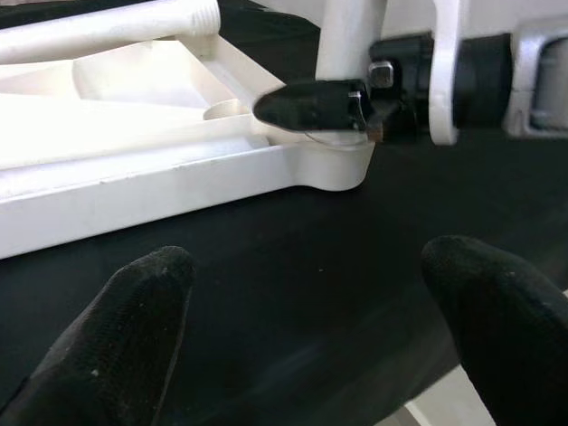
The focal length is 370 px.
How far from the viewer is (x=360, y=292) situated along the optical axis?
217 millimetres

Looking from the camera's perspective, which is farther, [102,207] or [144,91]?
[144,91]

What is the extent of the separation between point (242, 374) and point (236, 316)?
0.106ft

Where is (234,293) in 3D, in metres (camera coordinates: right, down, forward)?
(-0.027, 0.045, 0.208)

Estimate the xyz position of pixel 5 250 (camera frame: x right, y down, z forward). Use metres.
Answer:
(-0.152, 0.020, 0.202)

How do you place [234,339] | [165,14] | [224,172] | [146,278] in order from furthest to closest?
[165,14]
[224,172]
[234,339]
[146,278]

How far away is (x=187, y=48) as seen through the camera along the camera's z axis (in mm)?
410

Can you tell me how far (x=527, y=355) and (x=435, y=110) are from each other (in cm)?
14.2

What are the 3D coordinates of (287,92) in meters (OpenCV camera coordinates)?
(0.002, -0.071, 0.217)

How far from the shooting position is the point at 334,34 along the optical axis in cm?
20.7

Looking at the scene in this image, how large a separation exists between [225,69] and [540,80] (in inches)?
12.72

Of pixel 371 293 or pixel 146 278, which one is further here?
pixel 371 293

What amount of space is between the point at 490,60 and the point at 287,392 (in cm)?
18.4

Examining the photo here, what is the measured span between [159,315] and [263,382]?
0.382 feet

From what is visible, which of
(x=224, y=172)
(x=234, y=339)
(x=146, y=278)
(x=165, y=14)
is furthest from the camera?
(x=165, y=14)

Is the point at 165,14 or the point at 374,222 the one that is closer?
the point at 374,222

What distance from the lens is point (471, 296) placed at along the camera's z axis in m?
0.08

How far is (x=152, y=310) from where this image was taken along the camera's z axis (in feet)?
0.24

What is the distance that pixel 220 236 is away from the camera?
23.5cm

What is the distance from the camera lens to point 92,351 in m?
0.06

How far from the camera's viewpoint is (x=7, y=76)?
0.30m

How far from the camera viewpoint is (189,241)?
0.752ft

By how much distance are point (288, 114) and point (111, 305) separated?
0.17 m
